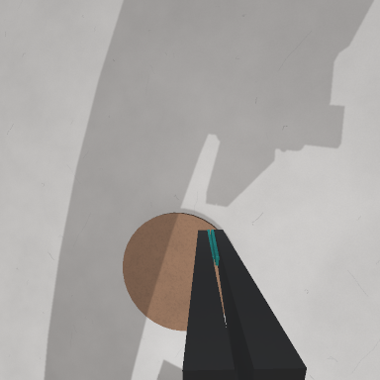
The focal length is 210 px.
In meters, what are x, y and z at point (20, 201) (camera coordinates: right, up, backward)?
(-0.153, -0.010, -0.195)

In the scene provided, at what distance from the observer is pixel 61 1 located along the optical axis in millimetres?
178

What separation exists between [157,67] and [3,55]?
5.80 inches

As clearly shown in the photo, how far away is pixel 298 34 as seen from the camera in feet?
0.466

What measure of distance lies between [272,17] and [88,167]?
17.5 cm

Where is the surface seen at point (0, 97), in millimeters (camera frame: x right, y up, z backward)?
(-171, 84, -195)

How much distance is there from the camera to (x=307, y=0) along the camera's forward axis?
5.51 inches

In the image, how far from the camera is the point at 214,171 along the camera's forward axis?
157 millimetres

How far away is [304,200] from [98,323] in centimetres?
19.3

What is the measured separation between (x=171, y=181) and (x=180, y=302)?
0.092m

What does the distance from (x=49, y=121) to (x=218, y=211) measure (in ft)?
0.533

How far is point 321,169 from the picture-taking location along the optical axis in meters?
0.142

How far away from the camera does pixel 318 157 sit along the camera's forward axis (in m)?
0.142

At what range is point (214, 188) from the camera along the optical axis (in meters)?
0.158

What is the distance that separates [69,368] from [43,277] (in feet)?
0.276

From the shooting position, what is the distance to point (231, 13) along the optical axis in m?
0.150

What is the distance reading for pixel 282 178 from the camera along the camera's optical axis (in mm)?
148

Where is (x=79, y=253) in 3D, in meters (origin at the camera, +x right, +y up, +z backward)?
(-0.094, -0.055, -0.184)
